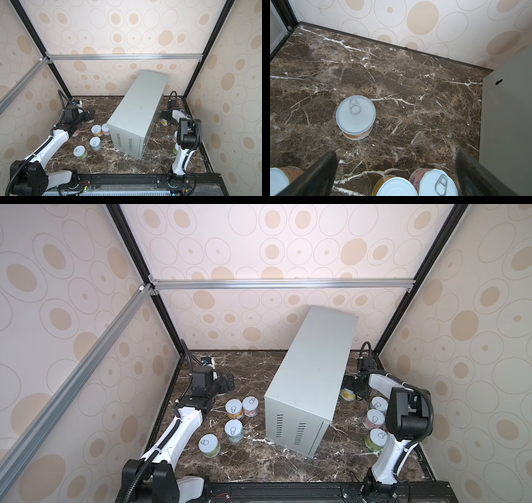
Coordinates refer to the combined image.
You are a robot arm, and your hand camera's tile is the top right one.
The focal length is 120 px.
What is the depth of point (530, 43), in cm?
45.5
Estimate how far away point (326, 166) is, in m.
0.081
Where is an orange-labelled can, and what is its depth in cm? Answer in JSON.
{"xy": [355, 115], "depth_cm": 23.6}
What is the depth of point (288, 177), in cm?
17.3
